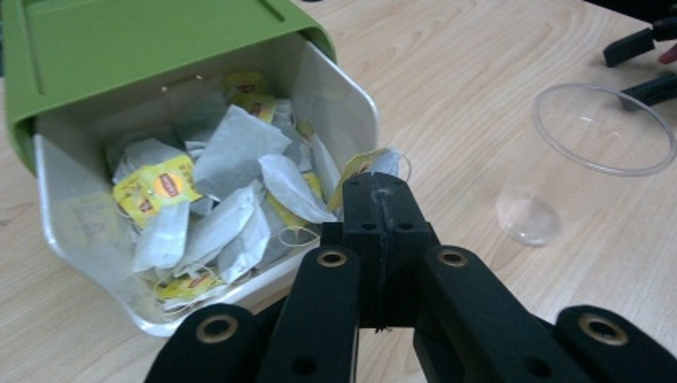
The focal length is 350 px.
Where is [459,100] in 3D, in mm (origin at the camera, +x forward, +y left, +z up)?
(338, -117, 88)

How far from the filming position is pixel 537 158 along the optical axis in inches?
7.74

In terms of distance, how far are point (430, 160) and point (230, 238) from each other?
0.178 m

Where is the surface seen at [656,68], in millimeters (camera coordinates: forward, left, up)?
(371, -341, 132)

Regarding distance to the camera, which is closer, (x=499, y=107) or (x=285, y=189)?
(x=285, y=189)

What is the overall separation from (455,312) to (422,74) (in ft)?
1.118

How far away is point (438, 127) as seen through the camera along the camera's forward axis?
316mm

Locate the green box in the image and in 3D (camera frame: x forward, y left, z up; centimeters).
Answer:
[143, 47], at (16.9, 9.5, 7.1)

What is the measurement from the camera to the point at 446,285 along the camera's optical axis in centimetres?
6.7

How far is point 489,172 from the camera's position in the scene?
0.933 feet

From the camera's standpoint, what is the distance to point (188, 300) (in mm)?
180

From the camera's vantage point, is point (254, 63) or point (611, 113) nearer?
point (611, 113)

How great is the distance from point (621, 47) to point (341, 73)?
36.1 centimetres

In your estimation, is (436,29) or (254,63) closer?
(254,63)

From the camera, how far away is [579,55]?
0.388 meters

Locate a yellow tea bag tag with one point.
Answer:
(362, 164)

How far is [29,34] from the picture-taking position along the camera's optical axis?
0.179 metres

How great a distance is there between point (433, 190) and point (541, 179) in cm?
8.4

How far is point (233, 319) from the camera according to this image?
60mm
